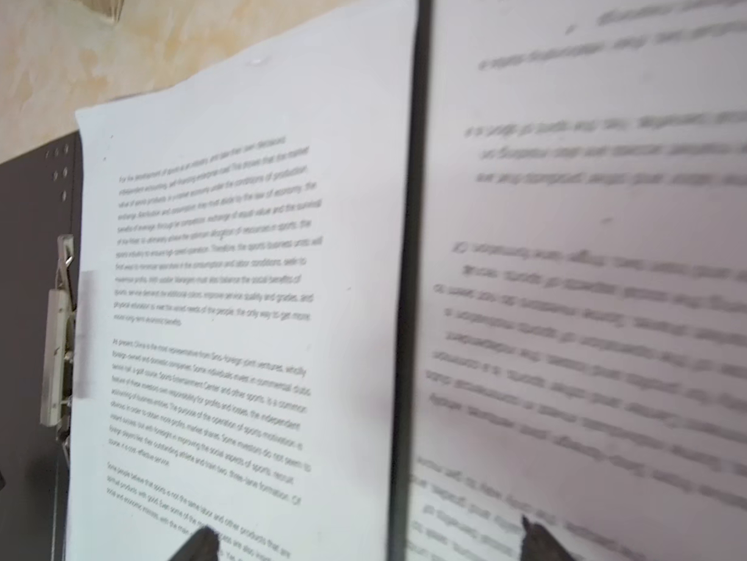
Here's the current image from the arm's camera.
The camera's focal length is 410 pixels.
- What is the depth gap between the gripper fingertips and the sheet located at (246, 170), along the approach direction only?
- Close to 12.1 centimeters.
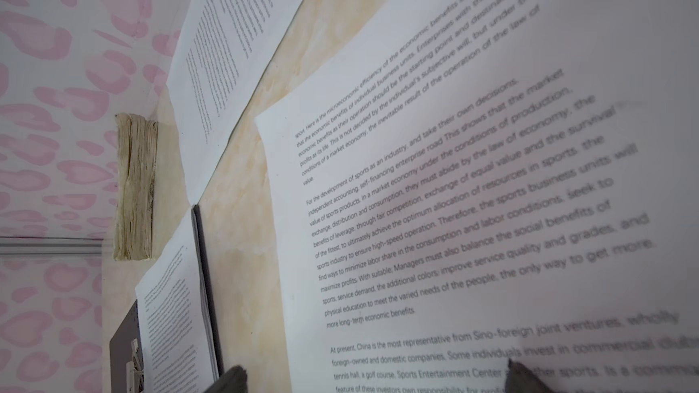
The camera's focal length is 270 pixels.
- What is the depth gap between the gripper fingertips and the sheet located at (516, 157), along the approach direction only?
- Close to 3.8 centimeters.
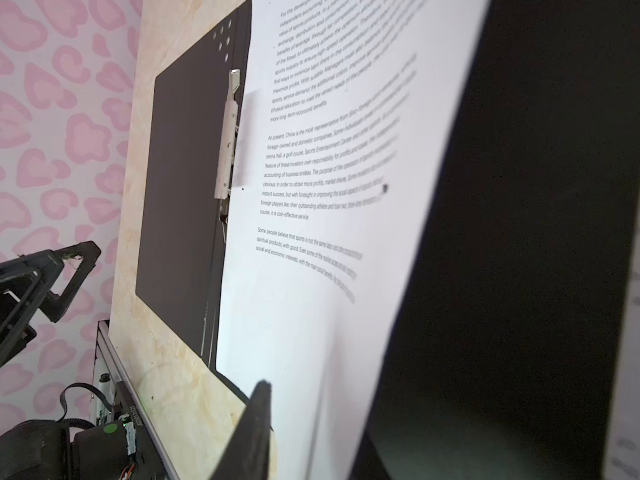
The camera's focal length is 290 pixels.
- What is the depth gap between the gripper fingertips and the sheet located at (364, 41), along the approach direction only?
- Close to 11.6 centimeters.
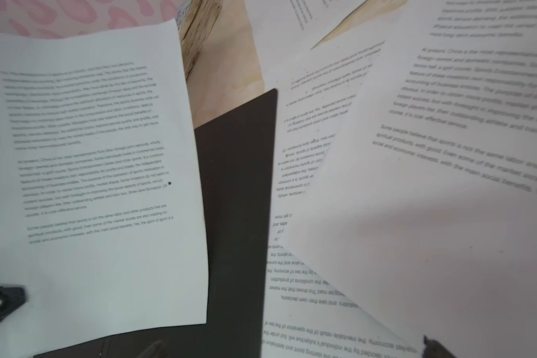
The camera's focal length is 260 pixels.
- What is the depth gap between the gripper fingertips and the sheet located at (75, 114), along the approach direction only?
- Close to 21.6 centimeters.
